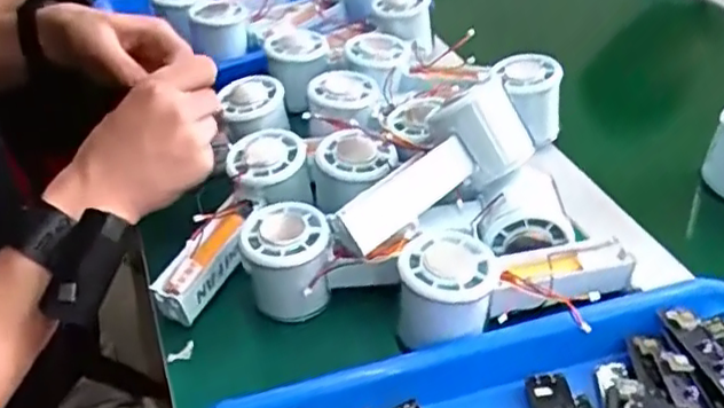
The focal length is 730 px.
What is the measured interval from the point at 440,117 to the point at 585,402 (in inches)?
7.81

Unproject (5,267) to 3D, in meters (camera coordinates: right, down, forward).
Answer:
(-0.226, 0.040, 0.459)

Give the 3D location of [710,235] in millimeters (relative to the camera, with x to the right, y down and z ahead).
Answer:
(286, 26, 596)

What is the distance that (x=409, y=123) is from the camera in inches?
21.88

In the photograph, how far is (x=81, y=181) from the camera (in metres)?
0.492

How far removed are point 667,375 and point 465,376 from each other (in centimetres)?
11.0

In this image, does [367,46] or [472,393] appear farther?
[367,46]

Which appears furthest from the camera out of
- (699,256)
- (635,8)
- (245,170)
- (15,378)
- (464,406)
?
(635,8)

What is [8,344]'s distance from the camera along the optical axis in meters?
0.453

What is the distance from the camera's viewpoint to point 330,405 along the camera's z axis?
399mm

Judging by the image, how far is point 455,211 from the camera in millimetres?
496

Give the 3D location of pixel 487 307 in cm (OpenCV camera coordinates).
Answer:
(7.5, 6.2, 43.3)

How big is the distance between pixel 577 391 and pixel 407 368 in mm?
99

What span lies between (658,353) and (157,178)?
338 mm

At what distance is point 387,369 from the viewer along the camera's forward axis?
40.7 centimetres

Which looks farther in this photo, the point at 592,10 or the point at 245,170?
the point at 592,10

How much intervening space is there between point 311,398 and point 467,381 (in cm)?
9.1

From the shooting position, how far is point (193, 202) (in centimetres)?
51.5

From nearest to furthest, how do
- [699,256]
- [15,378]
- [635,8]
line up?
[15,378]
[699,256]
[635,8]

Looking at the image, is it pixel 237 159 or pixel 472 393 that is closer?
pixel 472 393

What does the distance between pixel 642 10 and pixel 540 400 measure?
1291 mm

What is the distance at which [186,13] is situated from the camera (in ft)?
2.494

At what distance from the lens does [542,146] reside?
59.1 cm
